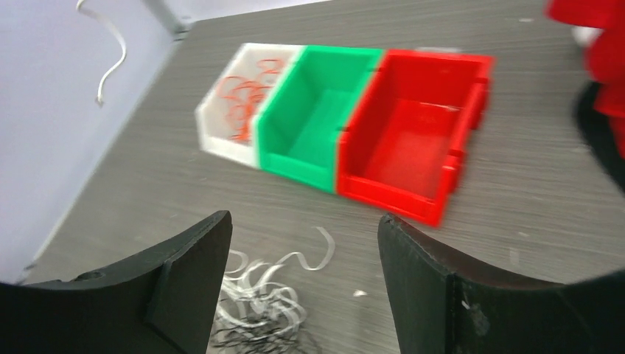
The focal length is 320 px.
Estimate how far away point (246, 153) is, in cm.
44.3
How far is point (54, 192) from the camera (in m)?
0.666
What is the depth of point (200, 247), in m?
0.109
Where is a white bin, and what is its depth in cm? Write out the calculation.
Pixel: (217, 132)
Edges: (220, 156), (262, 43)
Size in pixels = √((262 − 220)² + (156 − 43)²) = 121 px
Real size ≈ 18.7 cm
Distance = focal length × real size / size in pixels = 320 × 18.7 / 121 = 49.5 cm
